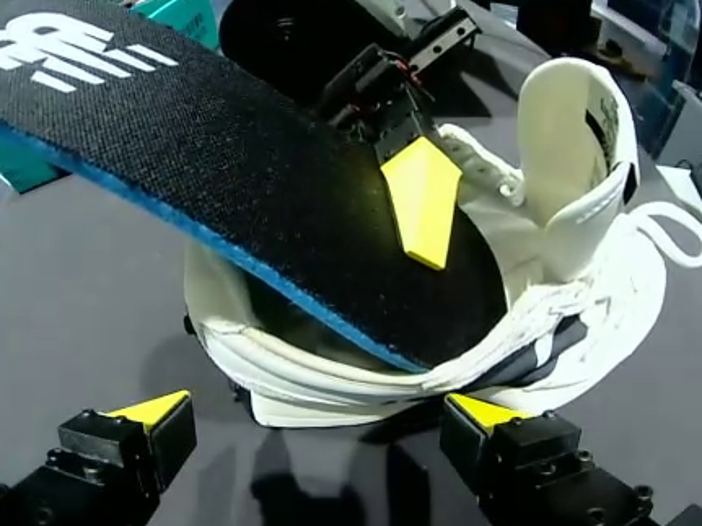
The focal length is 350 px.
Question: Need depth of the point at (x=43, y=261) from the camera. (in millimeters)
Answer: 262 mm

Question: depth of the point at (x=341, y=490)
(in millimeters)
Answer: 156 mm

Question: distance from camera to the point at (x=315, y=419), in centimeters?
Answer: 16.4 cm

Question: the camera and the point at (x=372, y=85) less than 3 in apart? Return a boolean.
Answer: false

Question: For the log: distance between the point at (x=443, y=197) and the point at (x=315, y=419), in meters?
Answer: 0.125 m

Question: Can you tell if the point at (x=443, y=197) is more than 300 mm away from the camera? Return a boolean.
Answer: false

